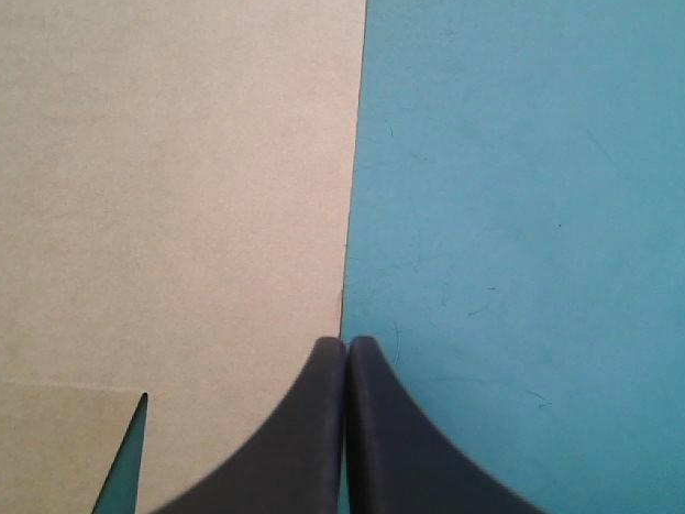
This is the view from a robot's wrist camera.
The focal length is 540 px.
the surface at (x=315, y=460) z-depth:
7 cm
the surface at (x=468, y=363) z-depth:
29 cm
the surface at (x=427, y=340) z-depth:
29 cm
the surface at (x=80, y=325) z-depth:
30 cm
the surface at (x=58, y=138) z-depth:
32 cm
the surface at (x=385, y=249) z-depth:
31 cm
